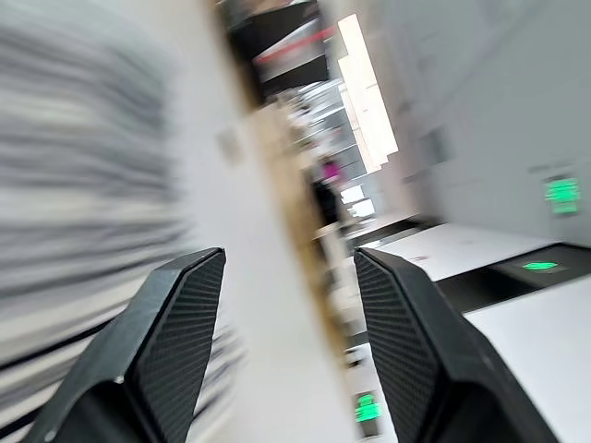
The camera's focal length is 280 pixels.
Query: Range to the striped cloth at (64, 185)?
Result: around 5 inches
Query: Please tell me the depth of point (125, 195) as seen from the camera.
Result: around 7 inches
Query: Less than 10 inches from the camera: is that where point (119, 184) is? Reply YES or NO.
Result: YES
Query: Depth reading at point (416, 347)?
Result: around 2 inches
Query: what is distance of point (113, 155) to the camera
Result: around 7 inches
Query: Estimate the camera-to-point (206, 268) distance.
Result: around 3 inches
